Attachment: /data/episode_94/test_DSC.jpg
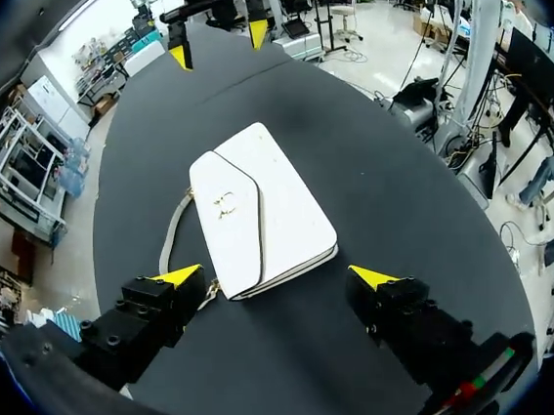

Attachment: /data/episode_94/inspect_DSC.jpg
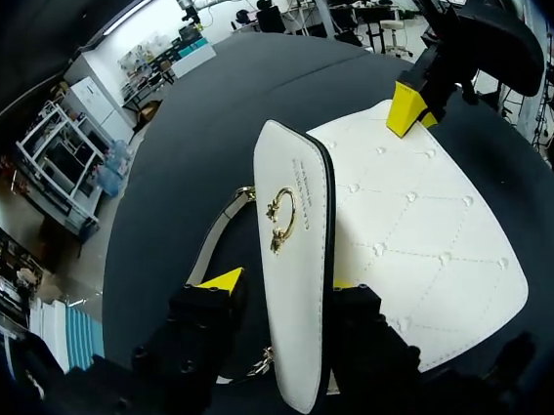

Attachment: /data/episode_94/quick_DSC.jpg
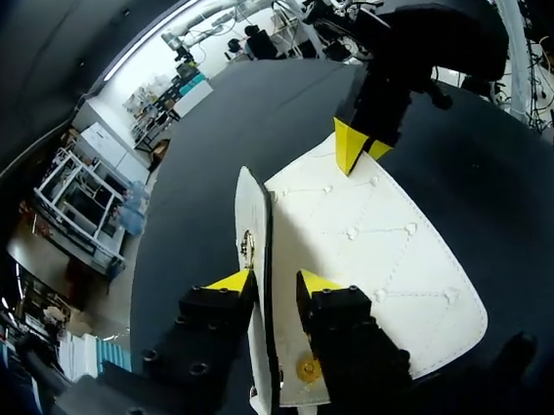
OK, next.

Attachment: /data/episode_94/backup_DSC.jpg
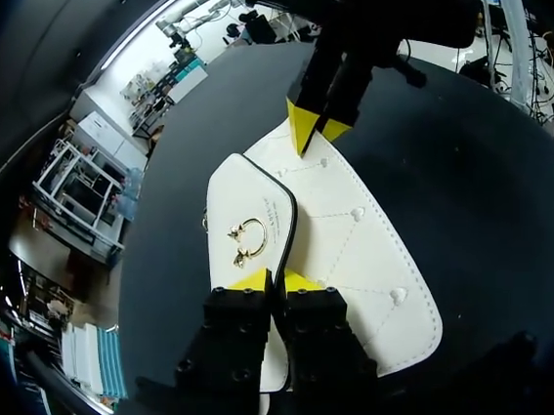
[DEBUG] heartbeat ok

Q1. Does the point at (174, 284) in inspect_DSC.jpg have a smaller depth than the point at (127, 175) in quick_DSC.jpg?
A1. yes

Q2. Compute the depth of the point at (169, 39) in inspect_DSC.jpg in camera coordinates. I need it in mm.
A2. 3074 millimetres

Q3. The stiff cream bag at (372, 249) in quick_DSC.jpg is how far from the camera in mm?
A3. 120 millimetres

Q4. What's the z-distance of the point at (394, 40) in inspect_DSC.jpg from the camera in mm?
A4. 1662 millimetres

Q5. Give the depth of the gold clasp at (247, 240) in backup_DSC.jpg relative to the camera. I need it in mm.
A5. 134 millimetres

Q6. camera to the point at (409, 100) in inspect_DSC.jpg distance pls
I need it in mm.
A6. 113 millimetres

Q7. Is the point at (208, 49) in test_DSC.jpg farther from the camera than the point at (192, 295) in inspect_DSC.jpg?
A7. yes

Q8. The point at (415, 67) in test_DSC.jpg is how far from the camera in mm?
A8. 1535 millimetres

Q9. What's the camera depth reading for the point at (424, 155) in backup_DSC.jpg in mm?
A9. 145 millimetres

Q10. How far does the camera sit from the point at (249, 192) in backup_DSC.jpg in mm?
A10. 150 millimetres

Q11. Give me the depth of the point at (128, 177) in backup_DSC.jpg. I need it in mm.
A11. 2880 millimetres

